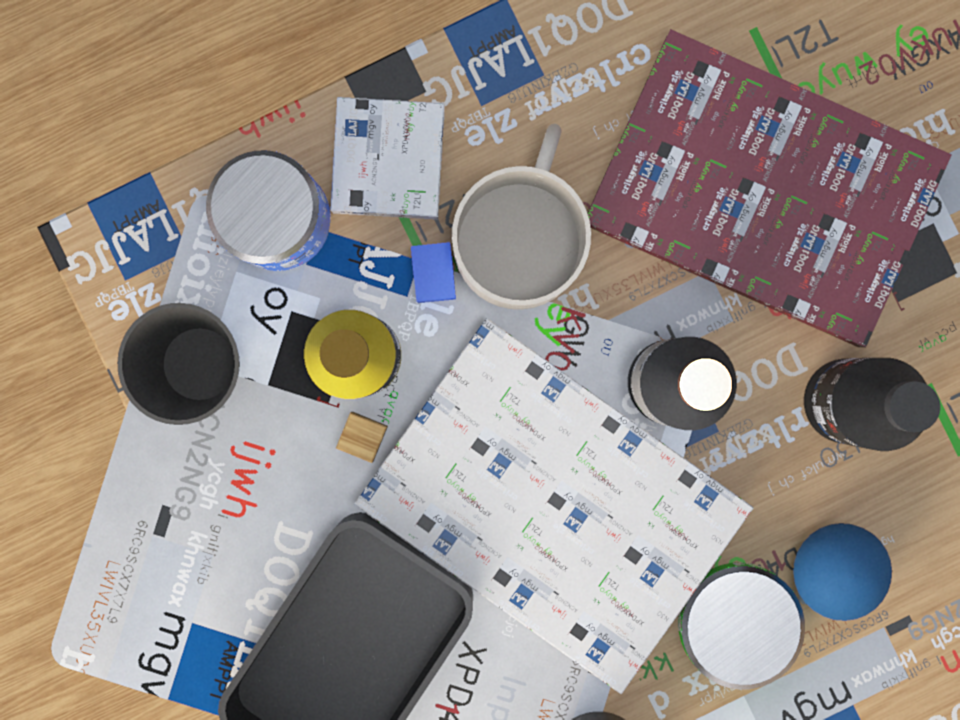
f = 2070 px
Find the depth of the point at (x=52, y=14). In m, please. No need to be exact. 2.1
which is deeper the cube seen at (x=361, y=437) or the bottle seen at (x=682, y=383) cube
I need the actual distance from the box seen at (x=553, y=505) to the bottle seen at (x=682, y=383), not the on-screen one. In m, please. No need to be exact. 0.2
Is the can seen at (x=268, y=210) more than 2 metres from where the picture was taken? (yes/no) No
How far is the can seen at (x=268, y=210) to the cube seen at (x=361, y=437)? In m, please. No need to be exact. 0.2
